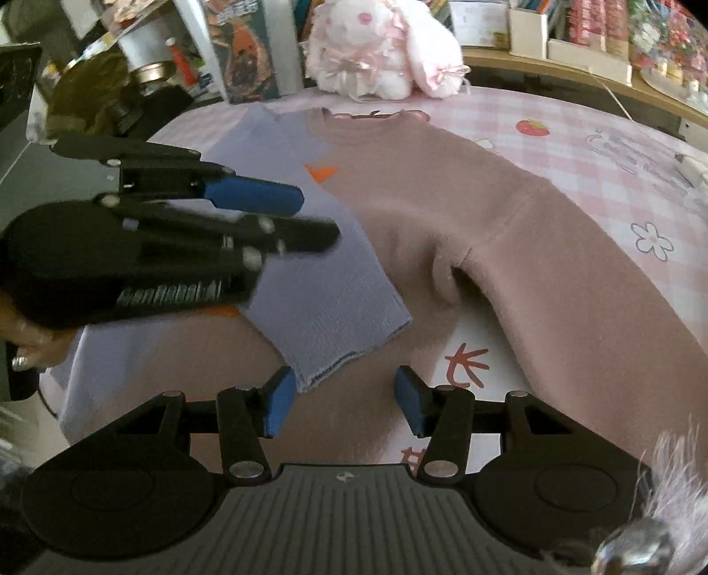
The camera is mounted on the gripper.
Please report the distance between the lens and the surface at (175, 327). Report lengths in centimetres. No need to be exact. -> Maybe 23cm.
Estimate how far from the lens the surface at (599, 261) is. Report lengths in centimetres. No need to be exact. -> Around 17cm.
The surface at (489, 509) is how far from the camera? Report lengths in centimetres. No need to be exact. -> Somewhere near 4cm.
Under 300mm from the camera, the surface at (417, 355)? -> yes
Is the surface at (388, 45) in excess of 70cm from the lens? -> no
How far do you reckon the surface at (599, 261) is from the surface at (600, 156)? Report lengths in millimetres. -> roughly 154mm
